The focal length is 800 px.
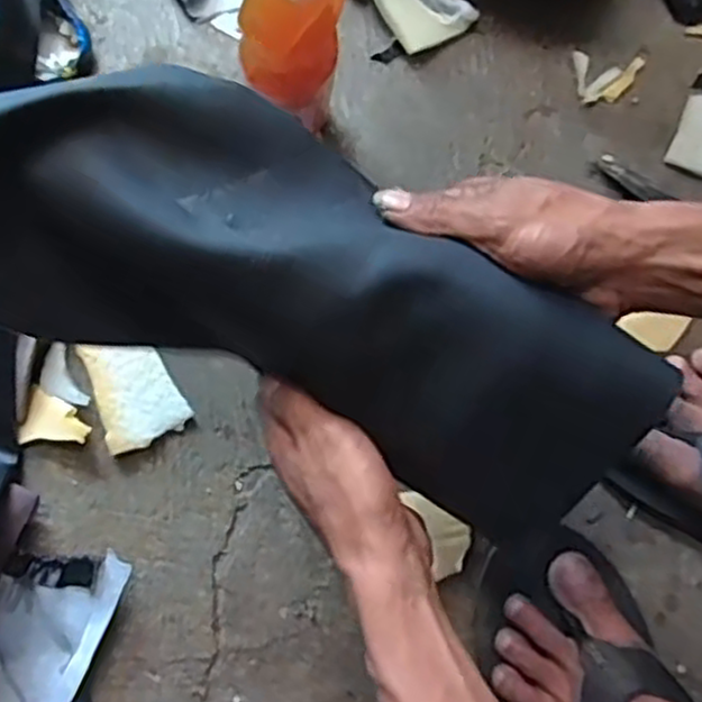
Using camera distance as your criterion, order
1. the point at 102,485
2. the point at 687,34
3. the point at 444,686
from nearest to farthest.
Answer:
the point at 444,686 → the point at 102,485 → the point at 687,34

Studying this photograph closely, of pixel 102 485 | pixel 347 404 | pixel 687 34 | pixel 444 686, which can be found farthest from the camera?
pixel 687 34

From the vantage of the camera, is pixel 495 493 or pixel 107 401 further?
pixel 107 401

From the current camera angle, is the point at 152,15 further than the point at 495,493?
Yes

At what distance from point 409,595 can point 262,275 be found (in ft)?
0.566

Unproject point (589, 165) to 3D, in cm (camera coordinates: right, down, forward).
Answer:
(17.7, -14.5, 64.1)

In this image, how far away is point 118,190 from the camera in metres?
0.385

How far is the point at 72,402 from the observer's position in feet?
1.849

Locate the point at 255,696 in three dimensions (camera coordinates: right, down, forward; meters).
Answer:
(-0.070, 0.234, 0.567)

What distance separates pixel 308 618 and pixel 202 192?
31.9cm

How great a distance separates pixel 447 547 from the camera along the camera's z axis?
591 mm

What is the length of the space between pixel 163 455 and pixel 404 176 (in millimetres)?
278

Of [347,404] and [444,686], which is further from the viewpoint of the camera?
[347,404]

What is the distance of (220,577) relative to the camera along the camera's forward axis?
571 millimetres

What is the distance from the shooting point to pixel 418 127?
0.631m

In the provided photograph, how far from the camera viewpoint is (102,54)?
606 mm

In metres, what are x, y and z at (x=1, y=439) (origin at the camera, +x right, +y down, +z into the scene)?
(-0.255, 0.064, 0.558)

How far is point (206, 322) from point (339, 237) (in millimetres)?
87

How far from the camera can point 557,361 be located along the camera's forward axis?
17.08 inches

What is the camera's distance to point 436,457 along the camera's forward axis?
466 millimetres

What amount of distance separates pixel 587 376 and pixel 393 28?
33.3 centimetres

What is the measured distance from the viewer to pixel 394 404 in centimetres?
44.7

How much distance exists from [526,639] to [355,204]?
12.41 inches
